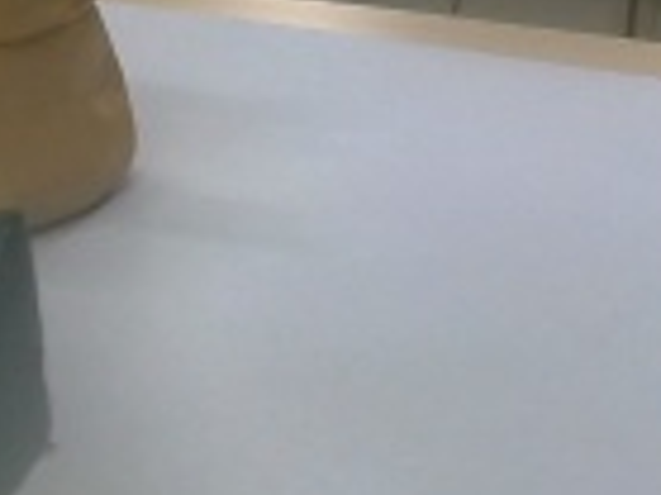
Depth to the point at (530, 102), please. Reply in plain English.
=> Looking through the camera, the point at (530, 102) is about 392 millimeters away.
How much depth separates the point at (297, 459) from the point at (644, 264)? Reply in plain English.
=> Seen from the camera, the point at (644, 264) lies further off than the point at (297, 459) by about 60 millimeters.
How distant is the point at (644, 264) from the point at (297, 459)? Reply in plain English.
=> The distance separating the point at (297, 459) and the point at (644, 264) is roughly 122 millimeters.
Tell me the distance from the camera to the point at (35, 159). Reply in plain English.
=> In camera coordinates, the point at (35, 159) has a depth of 308 millimeters.
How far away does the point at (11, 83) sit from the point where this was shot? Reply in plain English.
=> The camera sees the point at (11, 83) at a depth of 297 millimeters.
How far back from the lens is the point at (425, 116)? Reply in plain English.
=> Along the camera's viewing axis, the point at (425, 116) is 384 millimeters out.
